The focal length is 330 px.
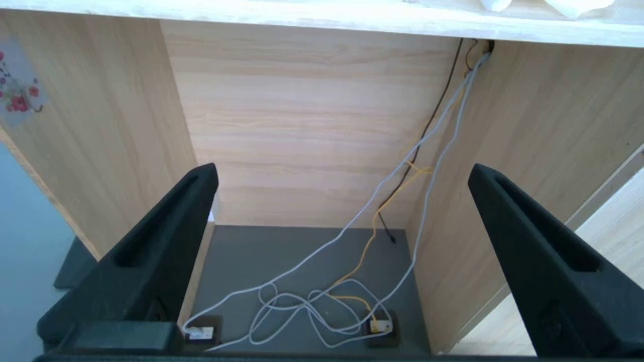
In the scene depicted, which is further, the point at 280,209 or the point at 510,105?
the point at 280,209

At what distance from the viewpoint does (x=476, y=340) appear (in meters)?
0.863

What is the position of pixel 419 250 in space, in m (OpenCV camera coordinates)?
(0.325, 0.221, 1.161)

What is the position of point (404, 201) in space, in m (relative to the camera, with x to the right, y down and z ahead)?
(0.282, 0.055, 1.194)

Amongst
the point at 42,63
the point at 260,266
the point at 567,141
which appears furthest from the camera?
the point at 260,266

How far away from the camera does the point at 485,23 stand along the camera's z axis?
0.285 meters

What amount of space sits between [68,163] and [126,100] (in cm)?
19.2

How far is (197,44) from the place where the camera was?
808 mm

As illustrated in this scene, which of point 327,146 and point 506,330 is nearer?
point 506,330

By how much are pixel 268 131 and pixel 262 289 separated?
522mm

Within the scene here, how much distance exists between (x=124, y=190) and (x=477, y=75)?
818mm

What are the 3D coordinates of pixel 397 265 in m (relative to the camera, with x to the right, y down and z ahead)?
(0.264, 0.283, 1.206)

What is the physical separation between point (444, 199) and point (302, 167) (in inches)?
17.16

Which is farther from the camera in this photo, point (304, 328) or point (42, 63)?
point (304, 328)

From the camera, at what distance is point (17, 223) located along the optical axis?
1.322 metres

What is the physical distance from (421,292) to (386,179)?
0.393 m

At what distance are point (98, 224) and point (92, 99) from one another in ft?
0.687

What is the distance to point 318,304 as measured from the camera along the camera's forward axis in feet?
3.638

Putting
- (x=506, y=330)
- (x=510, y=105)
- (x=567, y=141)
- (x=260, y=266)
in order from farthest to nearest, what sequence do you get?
(x=260, y=266) → (x=506, y=330) → (x=510, y=105) → (x=567, y=141)

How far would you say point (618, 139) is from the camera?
0.470m

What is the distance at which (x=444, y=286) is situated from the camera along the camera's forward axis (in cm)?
96.6

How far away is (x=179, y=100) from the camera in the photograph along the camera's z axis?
908 mm

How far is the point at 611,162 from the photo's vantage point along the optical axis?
47.8cm
